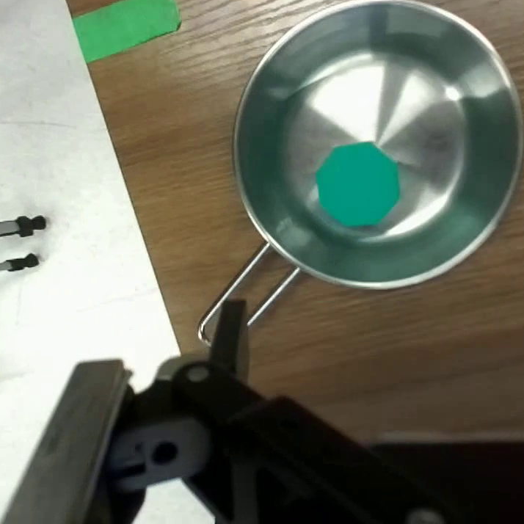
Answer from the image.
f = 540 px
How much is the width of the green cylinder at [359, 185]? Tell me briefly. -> 4.4 centimetres or so.
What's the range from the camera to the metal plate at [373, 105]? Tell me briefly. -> It's 28.2 centimetres away.
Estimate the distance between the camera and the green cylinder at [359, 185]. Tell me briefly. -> Around 29.1 centimetres.
